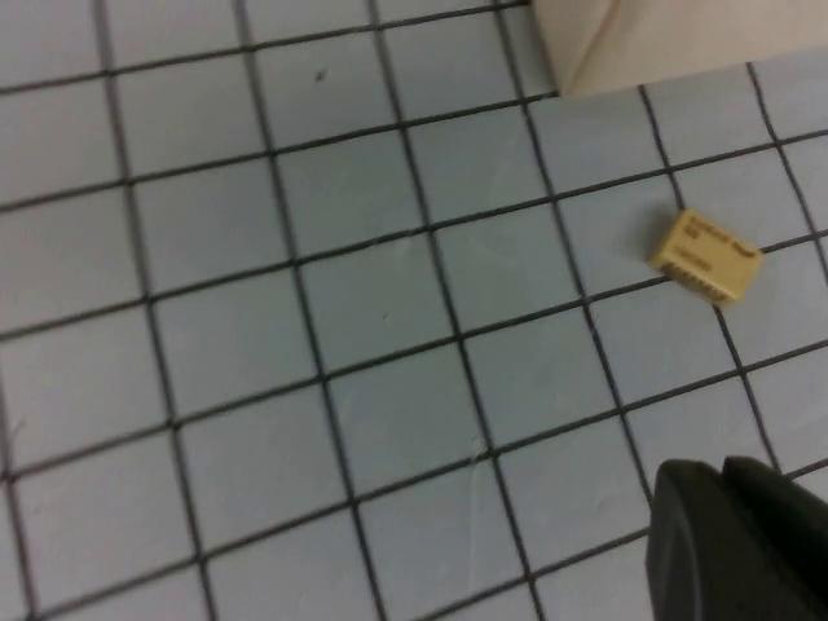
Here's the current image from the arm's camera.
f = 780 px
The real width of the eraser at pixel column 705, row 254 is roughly 4 cm.
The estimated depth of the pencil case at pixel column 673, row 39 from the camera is 29 cm.
